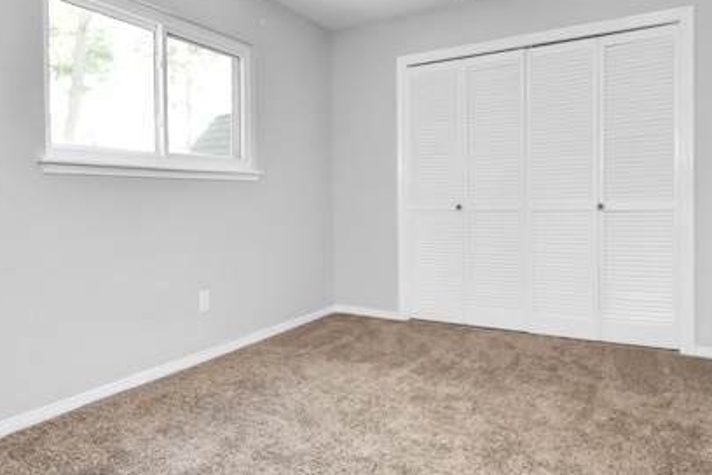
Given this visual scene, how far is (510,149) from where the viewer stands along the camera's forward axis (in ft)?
13.1

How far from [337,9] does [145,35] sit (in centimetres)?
168

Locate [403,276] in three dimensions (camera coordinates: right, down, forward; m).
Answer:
(0.35, 0.29, 4.40)

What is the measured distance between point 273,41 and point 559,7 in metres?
1.94

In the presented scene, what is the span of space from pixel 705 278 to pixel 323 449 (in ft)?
8.60

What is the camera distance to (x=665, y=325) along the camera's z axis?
12.0 ft

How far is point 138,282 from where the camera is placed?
274 centimetres

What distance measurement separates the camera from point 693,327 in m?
3.57

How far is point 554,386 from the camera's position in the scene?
2.94 meters

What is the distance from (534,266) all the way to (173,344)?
2473 millimetres

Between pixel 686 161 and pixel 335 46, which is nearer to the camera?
pixel 686 161

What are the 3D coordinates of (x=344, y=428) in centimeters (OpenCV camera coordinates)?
(-6, 78, 234)

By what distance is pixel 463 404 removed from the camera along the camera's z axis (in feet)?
8.73

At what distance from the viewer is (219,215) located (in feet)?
10.8

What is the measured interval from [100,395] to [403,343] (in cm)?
192

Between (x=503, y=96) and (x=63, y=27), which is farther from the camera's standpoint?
(x=503, y=96)

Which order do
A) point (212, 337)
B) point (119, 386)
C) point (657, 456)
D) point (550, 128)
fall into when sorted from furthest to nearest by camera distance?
point (550, 128)
point (212, 337)
point (119, 386)
point (657, 456)

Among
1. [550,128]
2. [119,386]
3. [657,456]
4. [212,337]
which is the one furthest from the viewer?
[550,128]

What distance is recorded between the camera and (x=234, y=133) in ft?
11.6

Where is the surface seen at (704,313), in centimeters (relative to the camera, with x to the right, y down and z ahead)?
(200, 42, 356)

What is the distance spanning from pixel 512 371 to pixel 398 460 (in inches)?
51.2

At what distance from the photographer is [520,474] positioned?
202cm

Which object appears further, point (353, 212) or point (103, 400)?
point (353, 212)
